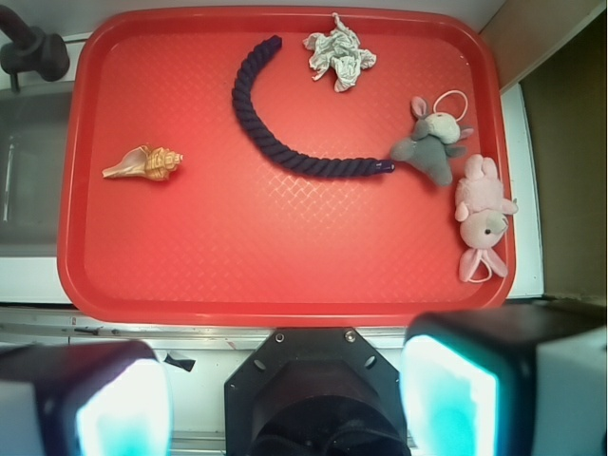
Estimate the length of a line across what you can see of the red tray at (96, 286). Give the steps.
True size ≈ 42.0 cm
Edge pixels: (65, 166), (506, 166)
Apparent size = 506 - 65 = 441 px
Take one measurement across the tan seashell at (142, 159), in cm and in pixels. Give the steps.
True size ≈ 2.9 cm
Edge pixels: (141, 177), (143, 146)
Apparent size = √((143 - 141)² + (177 - 146)²) = 31 px
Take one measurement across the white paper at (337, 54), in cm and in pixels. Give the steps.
True size ≈ 6.0 cm
Edge pixels: (313, 77), (356, 37)
Apparent size = √((356 - 313)² + (77 - 37)²) = 59 px
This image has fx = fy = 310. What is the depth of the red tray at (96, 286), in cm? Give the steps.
Distance from the camera = focal length × true size / apparent size = 310 × 42.0 / 441 = 29.5 cm
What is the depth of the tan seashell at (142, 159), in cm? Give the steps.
Distance from the camera = focal length × true size / apparent size = 310 × 2.9 / 31 = 29.0 cm
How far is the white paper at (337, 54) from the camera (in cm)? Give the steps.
Distance from the camera = focal length × true size / apparent size = 310 × 6.0 / 59 = 31.5 cm
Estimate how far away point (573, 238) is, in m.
0.270
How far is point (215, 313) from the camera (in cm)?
27.8
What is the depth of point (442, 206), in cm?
29.7
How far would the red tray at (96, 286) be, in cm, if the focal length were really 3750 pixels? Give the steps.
Distance from the camera = focal length × true size / apparent size = 3750 × 42.0 / 441 = 357.1 cm
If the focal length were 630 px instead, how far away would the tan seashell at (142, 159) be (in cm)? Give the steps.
Distance from the camera = focal length × true size / apparent size = 630 × 2.9 / 31 = 58.9 cm
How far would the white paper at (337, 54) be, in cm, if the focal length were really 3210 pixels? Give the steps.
Distance from the camera = focal length × true size / apparent size = 3210 × 6.0 / 59 = 326.4 cm
